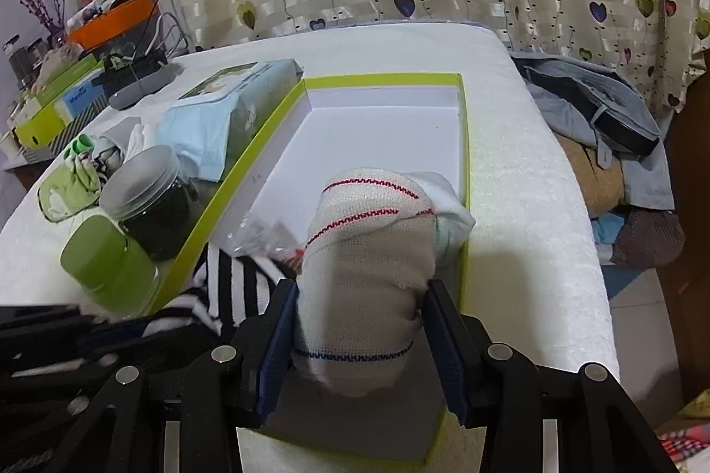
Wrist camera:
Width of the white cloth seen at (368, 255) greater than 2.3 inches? no
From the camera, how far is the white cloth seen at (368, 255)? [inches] 4.1 inches, roughly.
